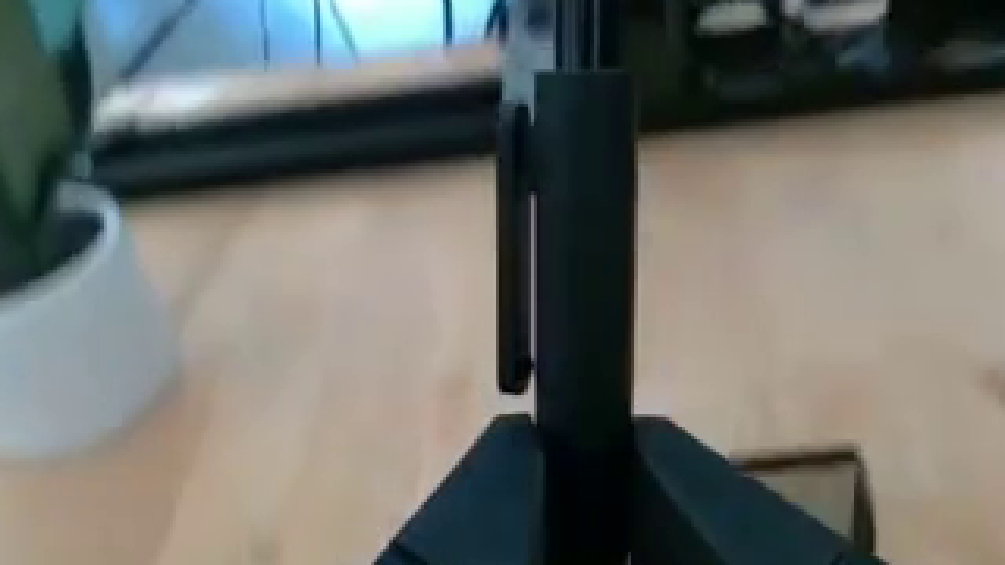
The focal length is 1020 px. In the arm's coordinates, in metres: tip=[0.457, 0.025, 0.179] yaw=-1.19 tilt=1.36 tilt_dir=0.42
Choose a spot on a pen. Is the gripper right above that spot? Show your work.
Pen: at (566, 378)
Where the gripper would land: (579, 451)
Error right in the picture ≈ -0.001 m
Error up in the picture ≈ -0.004 m
Picture right, in the arm's axes = (cos(yaw), sin(yaw)) = (cos(-1.19), sin(-1.19)) = (0.372, -0.928)
Picture up, in the arm's axes = (-sin(yaw), cos(yaw)) = (0.928, 0.372)
Move = error right · picture right + error up · picture up = -0.001 · (0.372, -0.928) + (-0.004) · (0.928, 0.372) = (-0.004, -0.001) m
Goal = tip + move = (0.457, 0.025) + (-0.004, -0.001) = (0.453, 0.024) m
Distance to move = √((-0.004)² + (-0.001)²) = 0.004 m
Lined up (within 0.02 m)? 0.004 < 0.02, so yes
